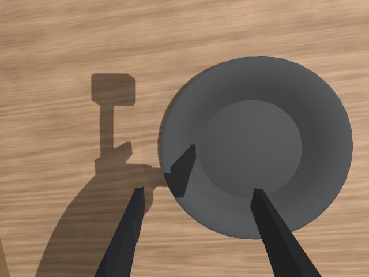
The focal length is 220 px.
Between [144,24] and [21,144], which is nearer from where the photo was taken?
[144,24]

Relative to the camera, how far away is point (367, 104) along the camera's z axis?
9.61 inches

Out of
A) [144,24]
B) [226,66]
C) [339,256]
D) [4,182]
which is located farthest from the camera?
[4,182]

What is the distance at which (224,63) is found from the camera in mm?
232

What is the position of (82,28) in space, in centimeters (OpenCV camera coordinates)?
(-12.4, -13.2, 26.1)

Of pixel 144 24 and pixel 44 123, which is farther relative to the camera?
pixel 44 123

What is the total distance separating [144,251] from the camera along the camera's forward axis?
11.82 inches

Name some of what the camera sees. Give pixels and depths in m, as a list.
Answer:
- plate (256,145): 0.259 m

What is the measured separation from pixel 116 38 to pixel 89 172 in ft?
0.573

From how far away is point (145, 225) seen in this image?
294mm

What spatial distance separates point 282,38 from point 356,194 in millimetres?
204

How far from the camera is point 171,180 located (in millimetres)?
260

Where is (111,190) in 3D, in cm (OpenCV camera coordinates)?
(-9.8, 6.9, 29.1)

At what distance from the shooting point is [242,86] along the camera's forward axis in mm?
245

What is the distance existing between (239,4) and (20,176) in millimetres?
358

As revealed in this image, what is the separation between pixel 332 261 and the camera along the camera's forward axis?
0.908ft

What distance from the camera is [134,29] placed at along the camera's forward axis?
25.6cm

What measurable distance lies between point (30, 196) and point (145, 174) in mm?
171
